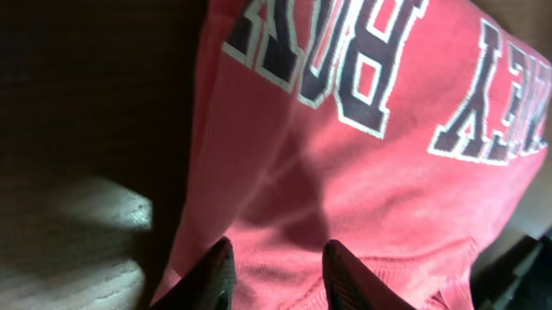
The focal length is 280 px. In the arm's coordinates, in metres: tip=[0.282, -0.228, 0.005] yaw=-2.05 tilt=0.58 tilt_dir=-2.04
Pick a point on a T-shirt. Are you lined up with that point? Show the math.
T-shirt: pixel (368, 145)
Spot straight below the gripper: (253, 228)
Offset right in the picture ≈ 0.057 m
Offset up in the picture ≈ 0.023 m
Picture right, in the arm's axes = (cos(yaw), sin(yaw)) = (cos(-2.05), sin(-2.05)) = (-0.461, -0.887)
Picture up, in the arm's axes = (-sin(yaw), cos(yaw)) = (0.887, -0.461)
Move = offset right × picture right + offset up × picture up = 0.057 × (-0.461, -0.887) + 0.023 × (0.887, -0.461) = (-0.006, -0.061) m
Goal = tip + move = (0.282, -0.228) + (-0.006, -0.061) = (0.276, -0.289) m
Distance to move = √((-0.006)² + (-0.061)²) = 0.061 m
Lined up (within 0.02 m)? 0.061 ≥ 0.02, so no
